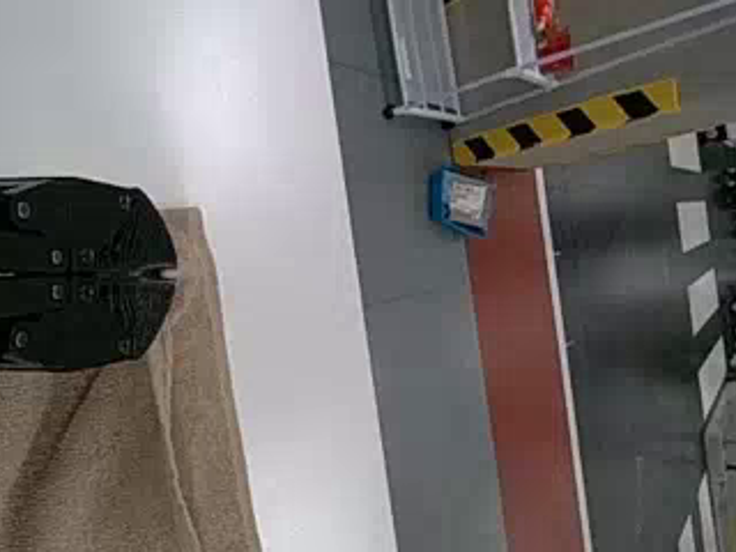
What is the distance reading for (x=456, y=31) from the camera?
2.001 metres

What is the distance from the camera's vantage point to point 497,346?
2300mm

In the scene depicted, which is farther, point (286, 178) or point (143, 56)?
point (286, 178)

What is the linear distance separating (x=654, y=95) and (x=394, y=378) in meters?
1.230

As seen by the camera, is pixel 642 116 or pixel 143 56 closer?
pixel 143 56

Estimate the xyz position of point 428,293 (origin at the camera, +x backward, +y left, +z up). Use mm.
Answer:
(-1910, -228, -65)

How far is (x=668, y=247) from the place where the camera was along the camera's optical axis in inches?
201.91

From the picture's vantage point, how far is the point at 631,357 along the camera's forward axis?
152.14 inches

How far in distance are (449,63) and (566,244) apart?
61.07 inches

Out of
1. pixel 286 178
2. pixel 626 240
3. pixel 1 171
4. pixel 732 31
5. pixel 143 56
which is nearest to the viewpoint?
pixel 1 171

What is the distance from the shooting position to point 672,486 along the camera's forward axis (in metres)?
4.426

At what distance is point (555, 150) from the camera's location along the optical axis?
85.00 inches

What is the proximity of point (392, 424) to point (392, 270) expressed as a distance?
20.61 inches

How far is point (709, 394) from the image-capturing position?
6.019m

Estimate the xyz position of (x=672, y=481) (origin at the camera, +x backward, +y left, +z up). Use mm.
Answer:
(-4444, -2638, -1788)

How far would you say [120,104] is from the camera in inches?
10.84

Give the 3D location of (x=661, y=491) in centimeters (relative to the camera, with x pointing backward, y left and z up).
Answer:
(-414.7, -237.1, -174.5)

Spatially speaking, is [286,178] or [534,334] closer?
[286,178]

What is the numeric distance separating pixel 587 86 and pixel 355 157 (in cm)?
82.2

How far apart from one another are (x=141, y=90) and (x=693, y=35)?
164.2 cm

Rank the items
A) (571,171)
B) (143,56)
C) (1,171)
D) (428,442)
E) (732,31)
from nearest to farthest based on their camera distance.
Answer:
(1,171) → (143,56) → (732,31) → (428,442) → (571,171)

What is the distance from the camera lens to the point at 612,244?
3.783 metres

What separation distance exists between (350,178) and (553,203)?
176.7 cm
